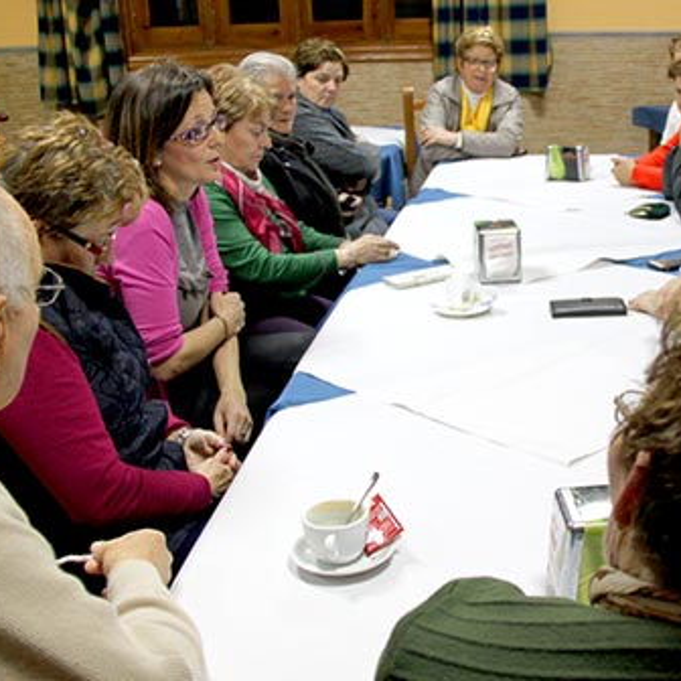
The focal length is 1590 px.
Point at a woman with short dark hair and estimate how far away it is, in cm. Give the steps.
Pixel: (92, 365)
Edge pixels: (55, 118), (116, 532)
Size in the image = sqrt((116 - 55)^2 + (532 - 118)^2) = 418 px
True size ≈ 58.7 cm
Depth = focal length * true size / size in the image = 1590 * 58.7 / 418 = 223.3 cm
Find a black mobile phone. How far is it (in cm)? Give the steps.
Pixel: (588, 307)
Edge pixels: (550, 307), (625, 307)
Size in the image = 625 - 550 = 75 px
True size ≈ 12.8 cm
Depth = focal length * true size / size in the image = 1590 * 12.8 / 75 = 271.4 cm
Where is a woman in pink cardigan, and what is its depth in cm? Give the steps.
Pixel: (189, 262)
Edge pixels: (144, 71), (238, 444)
Size in the image = sqrt((238 - 144)^2 + (444 - 71)^2) = 385 px
True size ≈ 66.5 cm
Depth = focal length * true size / size in the image = 1590 * 66.5 / 385 = 274.6 cm
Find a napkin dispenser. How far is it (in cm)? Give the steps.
Pixel: (576, 540)
Edge pixels: (568, 596), (586, 485)
Size in the image = sqrt((586 - 568)^2 + (596 - 485)^2) = 112 px
True size ≈ 12.8 cm
Depth = focal length * true size / size in the image = 1590 * 12.8 / 112 = 181.7 cm
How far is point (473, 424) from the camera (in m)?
2.251
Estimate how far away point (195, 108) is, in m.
2.768
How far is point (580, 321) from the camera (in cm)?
267.8
